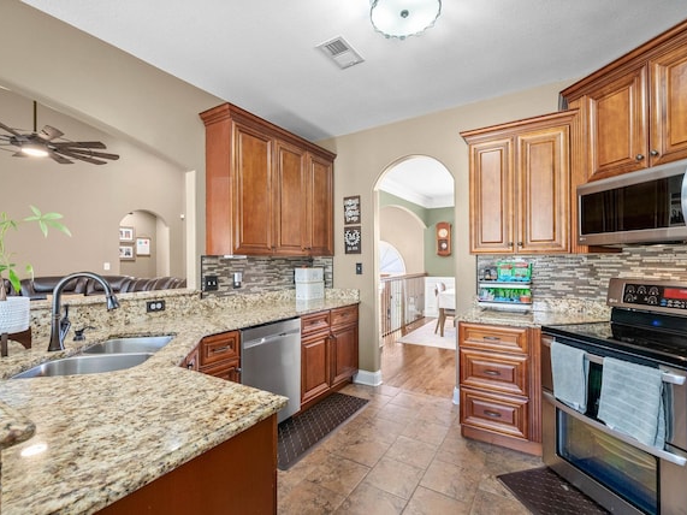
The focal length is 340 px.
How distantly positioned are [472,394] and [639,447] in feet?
3.21

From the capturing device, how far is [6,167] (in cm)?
478

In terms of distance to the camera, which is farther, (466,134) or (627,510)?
(466,134)

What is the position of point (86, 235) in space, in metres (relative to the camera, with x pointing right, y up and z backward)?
(-4.17, 0.36, -5.61)

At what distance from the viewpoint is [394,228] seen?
777 centimetres

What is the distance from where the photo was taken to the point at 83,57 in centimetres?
211

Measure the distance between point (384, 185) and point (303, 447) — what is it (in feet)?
15.2

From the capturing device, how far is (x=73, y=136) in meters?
5.51

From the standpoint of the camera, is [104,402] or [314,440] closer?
[104,402]

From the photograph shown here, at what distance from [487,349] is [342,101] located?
2303 millimetres

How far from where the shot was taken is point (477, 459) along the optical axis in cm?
218

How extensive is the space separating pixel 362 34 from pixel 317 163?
4.94 ft

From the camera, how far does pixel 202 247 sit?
274 centimetres

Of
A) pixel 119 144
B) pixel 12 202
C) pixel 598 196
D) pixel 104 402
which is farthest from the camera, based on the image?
pixel 119 144

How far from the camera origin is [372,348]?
3474 mm

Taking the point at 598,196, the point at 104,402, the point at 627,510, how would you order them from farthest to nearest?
the point at 598,196 > the point at 627,510 > the point at 104,402

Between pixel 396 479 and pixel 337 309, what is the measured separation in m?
1.49

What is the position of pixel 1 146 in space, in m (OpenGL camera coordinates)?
(-4.02, 1.31, -4.09)

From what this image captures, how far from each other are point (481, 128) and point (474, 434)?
2.32 meters

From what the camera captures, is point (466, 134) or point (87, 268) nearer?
point (466, 134)

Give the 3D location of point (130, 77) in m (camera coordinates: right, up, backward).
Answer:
(-1.44, 1.22, -2.33)

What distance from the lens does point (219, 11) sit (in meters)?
1.89

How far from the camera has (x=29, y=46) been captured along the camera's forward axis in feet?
6.24
